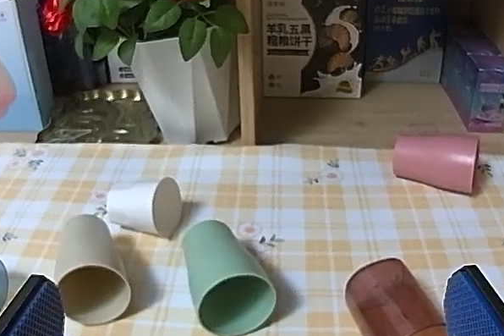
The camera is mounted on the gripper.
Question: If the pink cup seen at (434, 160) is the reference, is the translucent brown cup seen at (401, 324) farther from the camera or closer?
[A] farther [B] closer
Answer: B

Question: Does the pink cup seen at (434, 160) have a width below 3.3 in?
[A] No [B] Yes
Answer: B

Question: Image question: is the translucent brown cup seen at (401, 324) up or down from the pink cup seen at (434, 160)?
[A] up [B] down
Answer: B

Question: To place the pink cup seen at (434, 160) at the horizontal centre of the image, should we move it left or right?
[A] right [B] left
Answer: B

